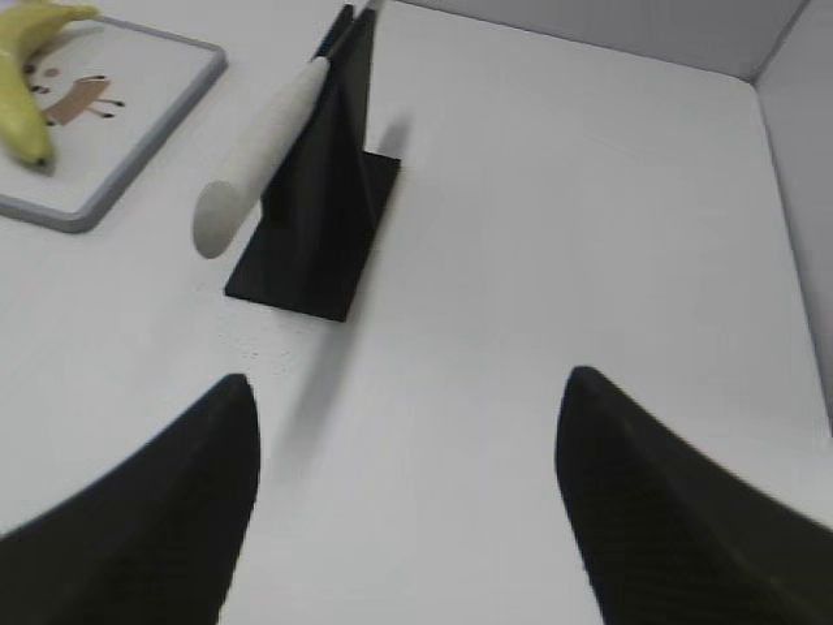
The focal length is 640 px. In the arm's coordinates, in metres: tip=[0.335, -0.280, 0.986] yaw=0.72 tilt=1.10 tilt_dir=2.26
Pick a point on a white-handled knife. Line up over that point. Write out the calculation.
White-handled knife: pixel (255, 155)
Where the gripper would land: below the image
Gap right in the image ≈ -0.060 m
Gap up in the image ≈ 0.156 m
Image right, in the arm's axes = (cos(yaw), sin(yaw)) = (cos(0.72), sin(0.72)) = (0.752, 0.659)
Image up, in the arm's axes = (-sin(yaw), cos(yaw)) = (-0.659, 0.752)
Move = gap right × image right + gap up × image up = -0.060 × (0.752, 0.659) + 0.156 × (-0.659, 0.752) = (-0.148, 0.078) m
Target = tip + move = (0.335, -0.280) + (-0.148, 0.078) = (0.187, -0.202) m
Length of the move = √((-0.148)² + 0.078²) = 0.167 m
Lined up before the move (within 0.02 m)? 0.167 ≥ 0.02, so no
